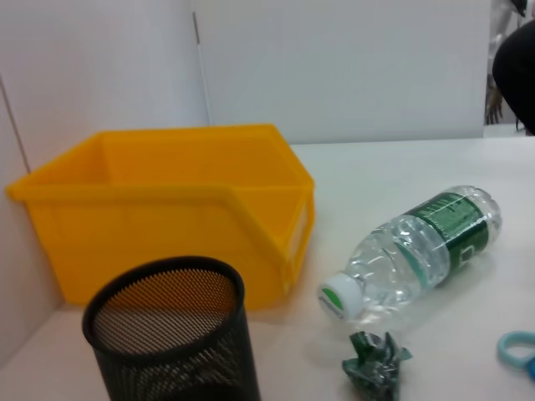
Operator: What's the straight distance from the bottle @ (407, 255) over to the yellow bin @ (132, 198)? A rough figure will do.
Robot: Around 203 mm.
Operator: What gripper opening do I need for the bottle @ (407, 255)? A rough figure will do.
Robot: Around 57 mm.
